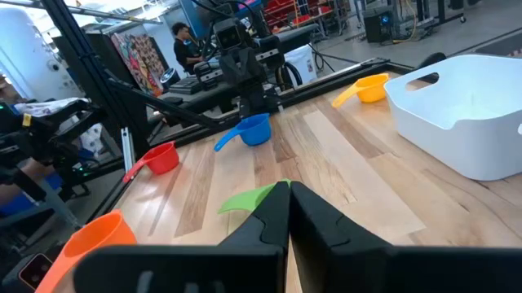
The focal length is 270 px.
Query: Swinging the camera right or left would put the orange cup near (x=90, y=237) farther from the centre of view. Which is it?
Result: right
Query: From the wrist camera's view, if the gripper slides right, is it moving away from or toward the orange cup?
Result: away from
